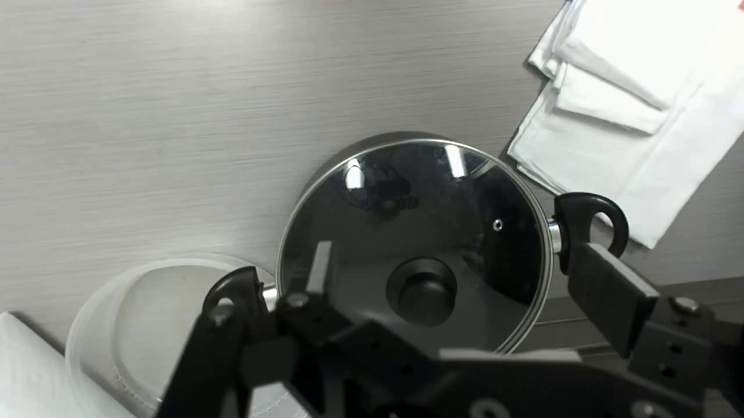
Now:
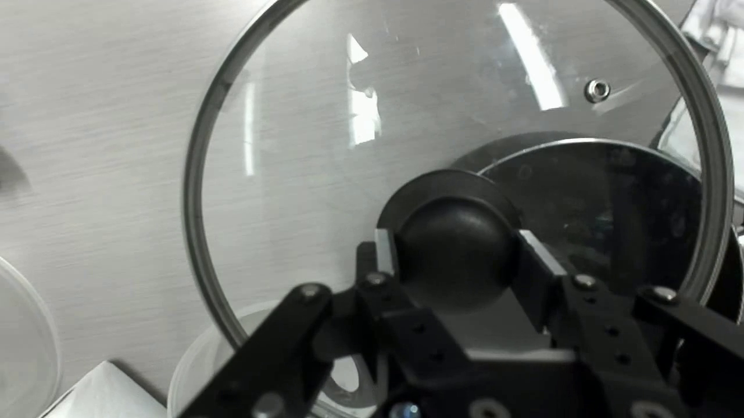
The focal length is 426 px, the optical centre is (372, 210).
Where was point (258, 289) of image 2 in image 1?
[162, 251]
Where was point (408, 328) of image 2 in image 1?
on the gripper
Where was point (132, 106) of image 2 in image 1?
[43, 69]
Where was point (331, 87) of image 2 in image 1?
[239, 73]
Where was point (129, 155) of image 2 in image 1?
[38, 116]
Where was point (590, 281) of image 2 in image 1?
on the gripper
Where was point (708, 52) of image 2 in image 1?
[550, 79]
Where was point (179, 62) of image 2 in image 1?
[93, 33]
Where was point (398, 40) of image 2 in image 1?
[301, 38]
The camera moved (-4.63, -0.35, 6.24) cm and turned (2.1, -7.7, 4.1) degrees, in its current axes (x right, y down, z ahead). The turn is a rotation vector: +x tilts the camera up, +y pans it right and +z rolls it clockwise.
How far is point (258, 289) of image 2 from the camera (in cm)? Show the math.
Same point in image 1: (162, 251)
Lens distortion: small
Corrected for the turn = (162, 251) rotated by (-2.1, 7.7, -4.1) degrees = (232, 276)
Disparity in x = 232 - 258 = -26 px
Pixels from centre = 232 - 372 = -140 px
Depth = (focal length · move right - pixels from centre · move ahead) / disparity = (426 · (-4.63) - (-140) · 6.24) / (-26) = (-1972.38 - (-873.6)) / (-26) = -1098.78 / (-26) = 42.3 cm
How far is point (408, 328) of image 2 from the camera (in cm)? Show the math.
Same point in image 1: it moves with the camera, so can't triangulate
Depth by eye ≈ 9.8 cm
